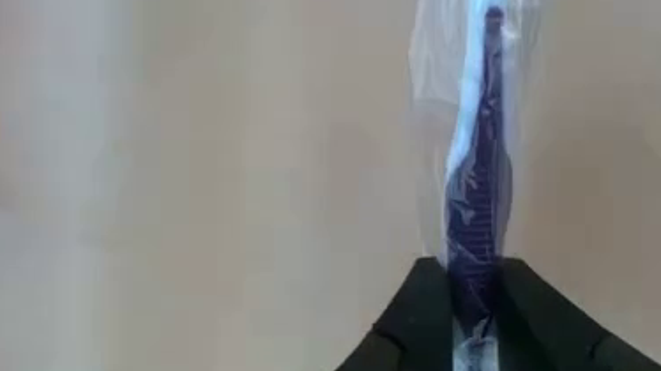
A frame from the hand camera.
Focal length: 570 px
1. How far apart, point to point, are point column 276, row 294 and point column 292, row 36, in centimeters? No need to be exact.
8
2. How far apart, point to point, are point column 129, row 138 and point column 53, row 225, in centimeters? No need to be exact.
4
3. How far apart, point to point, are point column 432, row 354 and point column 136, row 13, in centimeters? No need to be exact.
17
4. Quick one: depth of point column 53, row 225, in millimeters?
213
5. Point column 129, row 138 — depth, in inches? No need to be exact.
8
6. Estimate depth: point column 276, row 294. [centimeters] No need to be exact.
18
